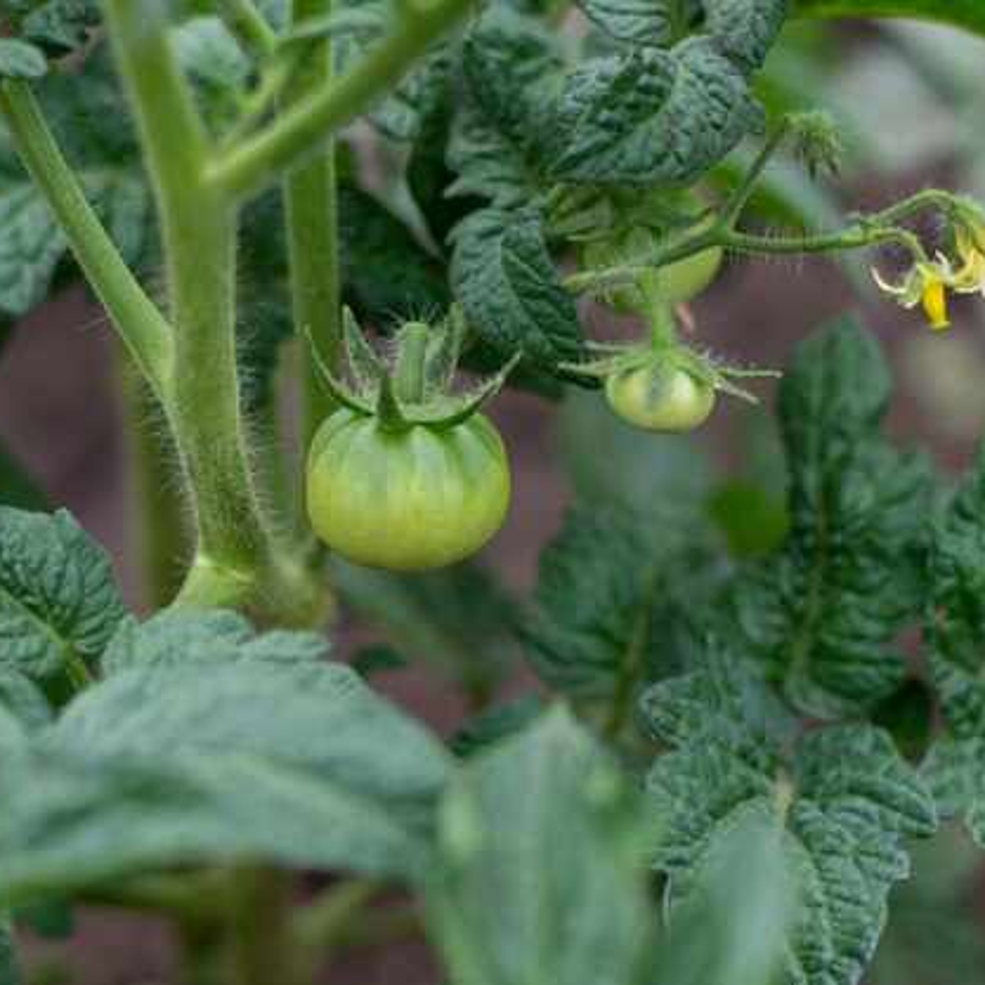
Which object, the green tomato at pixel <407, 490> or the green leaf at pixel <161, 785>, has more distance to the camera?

green tomato

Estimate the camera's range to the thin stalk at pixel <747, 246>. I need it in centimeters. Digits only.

50.3

